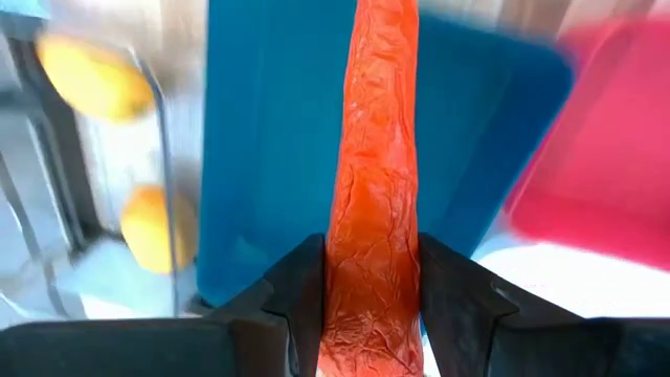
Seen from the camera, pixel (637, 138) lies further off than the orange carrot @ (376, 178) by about fourteen centimetres.
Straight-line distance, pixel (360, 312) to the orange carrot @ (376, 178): four centimetres.
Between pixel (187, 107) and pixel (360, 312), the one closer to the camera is pixel (360, 312).
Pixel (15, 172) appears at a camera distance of thirty-one centimetres.
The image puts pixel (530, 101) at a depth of twenty centimetres.
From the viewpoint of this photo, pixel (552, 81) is eighteen centimetres away.
